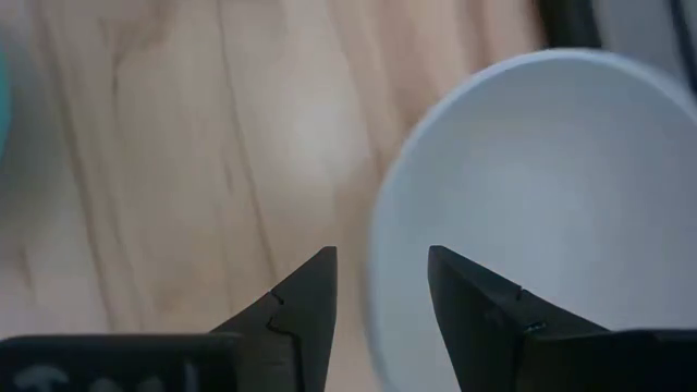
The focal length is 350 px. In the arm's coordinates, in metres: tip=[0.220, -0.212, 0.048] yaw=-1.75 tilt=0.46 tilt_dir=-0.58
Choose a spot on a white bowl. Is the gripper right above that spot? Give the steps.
White bowl: at (540, 181)
Going straight down, the gripper lands at: (346, 244)
Offset right in the image ≈ 0.101 m
Offset up in the image ≈ 0.032 m
Image right, in the arm's axes = (cos(yaw), sin(yaw)) = (cos(-1.75), sin(-1.75)) = (-0.178, -0.984)
Image up, in the arm's axes = (-sin(yaw), cos(yaw)) = (0.984, -0.178)
Move = offset right · image right + offset up · image up = 0.101 · (-0.178, -0.984) + 0.032 · (0.984, -0.178) = (0.014, -0.105) m
Goal = tip + move = (0.220, -0.212) + (0.014, -0.105) = (0.234, -0.317) m
Distance to move = √(0.014² + (-0.105)²) = 0.106 m
Lined up (within 0.02 m)? 0.106 ≥ 0.02, so no
